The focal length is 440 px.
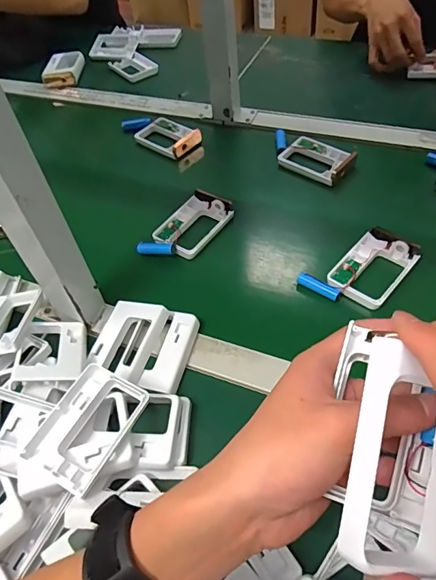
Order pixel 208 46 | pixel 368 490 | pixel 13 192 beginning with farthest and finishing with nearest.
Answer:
pixel 208 46 > pixel 13 192 > pixel 368 490

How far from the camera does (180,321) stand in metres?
0.470

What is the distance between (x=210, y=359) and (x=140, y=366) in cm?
7.3

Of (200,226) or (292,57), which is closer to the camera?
(200,226)

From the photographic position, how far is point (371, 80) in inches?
31.92

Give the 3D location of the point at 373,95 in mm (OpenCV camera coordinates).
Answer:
(278, -347, 784)

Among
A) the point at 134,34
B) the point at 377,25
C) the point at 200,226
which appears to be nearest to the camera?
the point at 200,226

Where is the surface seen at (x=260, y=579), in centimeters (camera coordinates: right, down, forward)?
(3.1, 21.3, 32.3)

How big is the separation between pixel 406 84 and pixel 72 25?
791 millimetres

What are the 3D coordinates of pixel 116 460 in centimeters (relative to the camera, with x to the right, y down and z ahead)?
(-8.2, 13.7, 35.3)

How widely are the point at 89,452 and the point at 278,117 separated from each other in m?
0.588

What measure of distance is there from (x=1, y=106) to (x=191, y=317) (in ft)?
0.847

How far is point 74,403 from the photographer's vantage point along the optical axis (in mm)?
382

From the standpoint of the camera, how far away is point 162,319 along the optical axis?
457 millimetres

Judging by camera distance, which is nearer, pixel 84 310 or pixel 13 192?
pixel 13 192

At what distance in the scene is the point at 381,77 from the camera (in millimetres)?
809

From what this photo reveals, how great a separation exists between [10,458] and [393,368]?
0.334 m

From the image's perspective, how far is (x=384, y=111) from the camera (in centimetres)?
74.9

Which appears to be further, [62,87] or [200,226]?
[62,87]

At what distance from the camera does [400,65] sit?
2.547 ft

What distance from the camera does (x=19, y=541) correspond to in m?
0.358

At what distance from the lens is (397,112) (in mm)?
745
